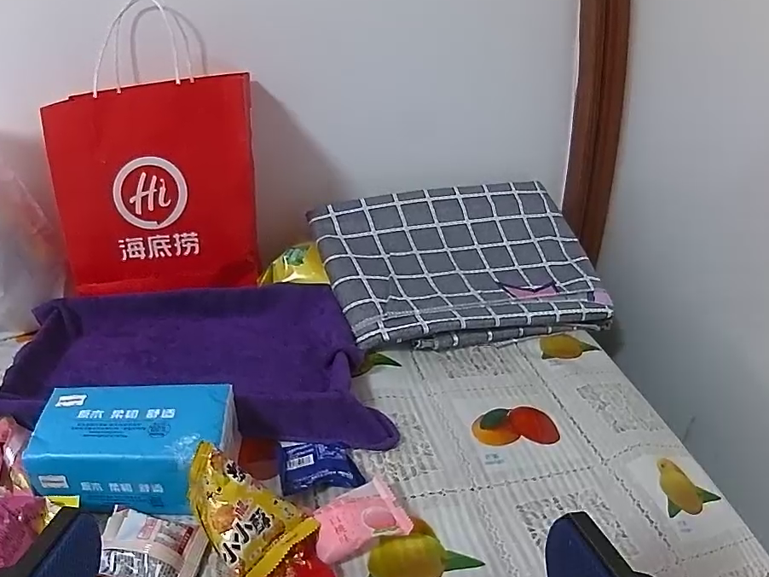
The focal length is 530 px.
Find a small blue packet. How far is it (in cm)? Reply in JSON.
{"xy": [306, 465], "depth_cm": 39.1}
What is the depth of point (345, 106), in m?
0.62
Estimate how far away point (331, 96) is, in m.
0.61
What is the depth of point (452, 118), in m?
0.64
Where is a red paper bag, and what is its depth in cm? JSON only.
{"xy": [150, 165], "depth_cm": 51.7}
